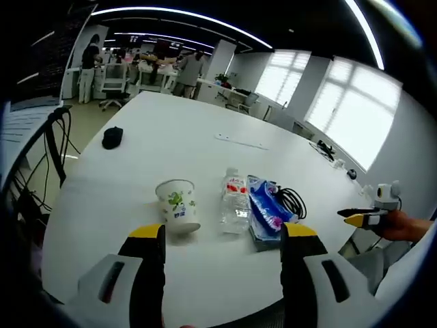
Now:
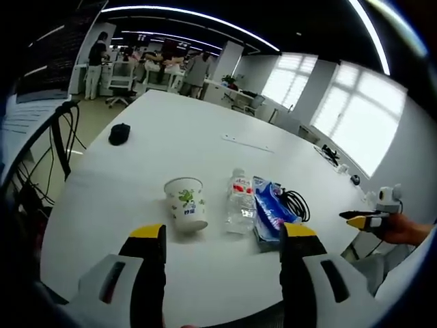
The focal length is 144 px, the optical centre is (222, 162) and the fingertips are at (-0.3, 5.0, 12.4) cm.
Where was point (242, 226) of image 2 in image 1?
[237, 226]
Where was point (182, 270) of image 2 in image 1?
[178, 271]
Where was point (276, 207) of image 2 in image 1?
[271, 205]
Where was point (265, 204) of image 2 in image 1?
[261, 203]
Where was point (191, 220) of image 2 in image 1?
[182, 222]
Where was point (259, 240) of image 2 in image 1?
[255, 240]
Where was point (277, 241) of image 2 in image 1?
[274, 240]
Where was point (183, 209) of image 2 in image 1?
[173, 212]
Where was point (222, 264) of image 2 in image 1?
[217, 264]
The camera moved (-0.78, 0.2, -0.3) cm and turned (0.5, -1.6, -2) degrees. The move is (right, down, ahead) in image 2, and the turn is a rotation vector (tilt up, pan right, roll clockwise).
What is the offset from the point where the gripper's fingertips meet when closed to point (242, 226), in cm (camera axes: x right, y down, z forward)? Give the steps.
In image 1: (237, 226)
Lens distortion: small
Without the rotation = (237, 226) rotated by (-0.5, 1.6, 2) degrees = (239, 228)
Parallax in x = 239 - 242 = -3 px, too small to triangulate
Depth by eye ≈ 26.2 cm
Right of the camera ≈ 4.0 cm
Down from the camera ≈ 12.6 cm
From the fingertips = (right, down, depth) - fingertips = (4.0, 12.6, 26.2) - (-0.3, 5.0, 12.4) = (4.3, 7.6, 13.8) cm
Between the fingers? no
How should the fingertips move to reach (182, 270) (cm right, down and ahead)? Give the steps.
In image 1: (178, 271)
Lens distortion: too large to triangulate
Depth by eye ≈ 16.9 cm
Right of the camera ≈ -6.1 cm
Down from the camera ≈ 16.6 cm
From the fingertips = (right, down, depth) - fingertips = (-6.1, 16.6, 16.9) - (-0.3, 5.0, 12.4) = (-5.8, 11.6, 4.5) cm
Between the fingers? no
